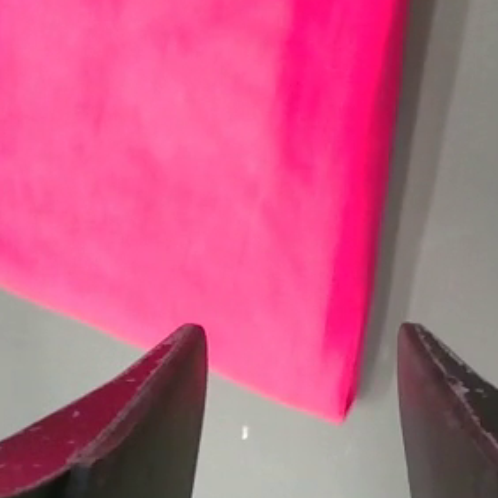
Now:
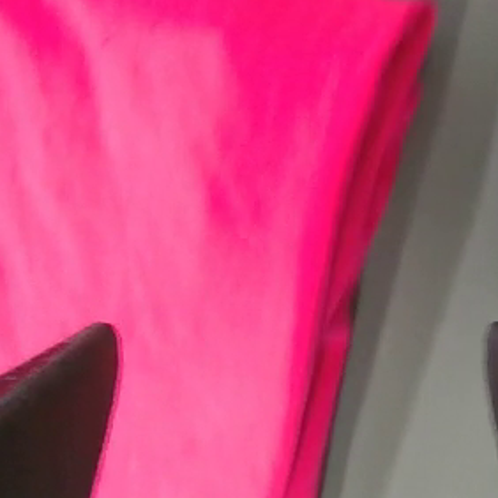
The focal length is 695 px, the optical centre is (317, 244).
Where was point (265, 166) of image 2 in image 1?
out of view
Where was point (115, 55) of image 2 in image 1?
out of view
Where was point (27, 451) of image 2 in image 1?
on the gripper
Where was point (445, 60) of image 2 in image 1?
out of view
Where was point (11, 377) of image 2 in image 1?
on the gripper
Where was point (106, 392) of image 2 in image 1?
on the gripper
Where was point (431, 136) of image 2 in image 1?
out of view
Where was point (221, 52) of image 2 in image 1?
out of view
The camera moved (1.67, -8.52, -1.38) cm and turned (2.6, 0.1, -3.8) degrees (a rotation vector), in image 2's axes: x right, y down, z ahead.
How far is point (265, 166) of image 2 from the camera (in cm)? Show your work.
In image 1: out of view, so can't triangulate
Depth by eye ~ 18.9 cm
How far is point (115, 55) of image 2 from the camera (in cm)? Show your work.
In image 1: out of view, so can't triangulate
Depth by eye ~ 21.5 cm
